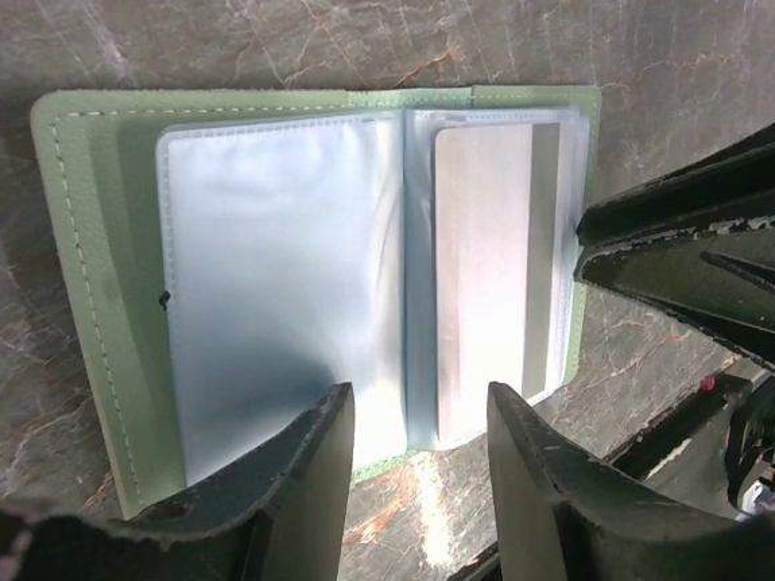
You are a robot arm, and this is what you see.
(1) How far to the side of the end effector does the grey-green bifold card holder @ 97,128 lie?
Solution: 5.7 cm left
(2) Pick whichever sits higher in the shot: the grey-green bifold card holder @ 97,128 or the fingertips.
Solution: the grey-green bifold card holder @ 97,128
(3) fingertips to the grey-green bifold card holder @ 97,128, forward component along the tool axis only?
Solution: ~1.3 cm
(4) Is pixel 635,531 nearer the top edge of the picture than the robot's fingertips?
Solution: no
